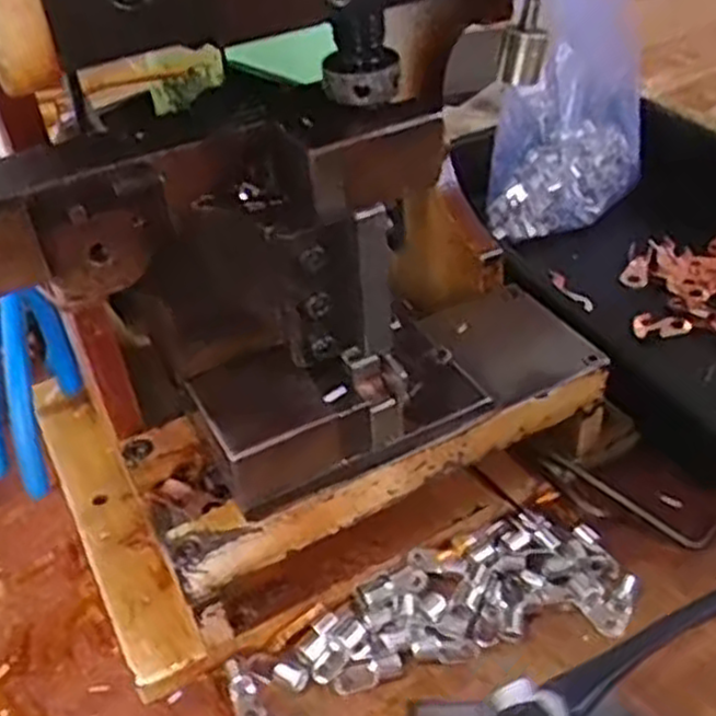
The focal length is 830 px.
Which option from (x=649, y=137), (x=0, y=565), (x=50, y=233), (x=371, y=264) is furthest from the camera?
(x=649, y=137)

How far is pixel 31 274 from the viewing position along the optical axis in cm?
29.4

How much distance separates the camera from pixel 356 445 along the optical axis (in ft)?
1.24

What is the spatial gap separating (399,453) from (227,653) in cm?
12.6

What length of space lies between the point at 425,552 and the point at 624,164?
1.399ft

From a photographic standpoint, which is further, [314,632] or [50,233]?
[314,632]

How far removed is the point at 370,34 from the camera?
29.4 cm

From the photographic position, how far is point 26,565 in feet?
1.53

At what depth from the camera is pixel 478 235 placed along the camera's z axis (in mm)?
500

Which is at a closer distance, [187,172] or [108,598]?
[187,172]

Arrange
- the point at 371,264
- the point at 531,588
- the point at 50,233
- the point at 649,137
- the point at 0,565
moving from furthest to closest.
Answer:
the point at 649,137
the point at 0,565
the point at 531,588
the point at 371,264
the point at 50,233

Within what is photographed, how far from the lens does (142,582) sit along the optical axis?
1.415 feet

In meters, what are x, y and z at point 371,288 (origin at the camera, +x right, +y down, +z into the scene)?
(0.006, -0.028, 0.332)

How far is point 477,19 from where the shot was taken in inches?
17.13

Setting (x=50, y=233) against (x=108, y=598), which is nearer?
(x=50, y=233)

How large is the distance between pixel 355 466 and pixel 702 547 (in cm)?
19.8

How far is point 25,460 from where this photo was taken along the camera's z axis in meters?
0.40

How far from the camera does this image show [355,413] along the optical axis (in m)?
0.37

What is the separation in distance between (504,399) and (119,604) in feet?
0.72

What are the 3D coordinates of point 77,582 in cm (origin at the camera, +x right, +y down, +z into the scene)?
(-15.0, 12.1, 45.6)

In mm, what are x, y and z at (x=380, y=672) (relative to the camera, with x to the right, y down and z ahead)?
(11, 148, 395)

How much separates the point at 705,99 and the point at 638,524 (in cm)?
70.4

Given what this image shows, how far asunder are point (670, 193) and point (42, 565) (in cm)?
56.9
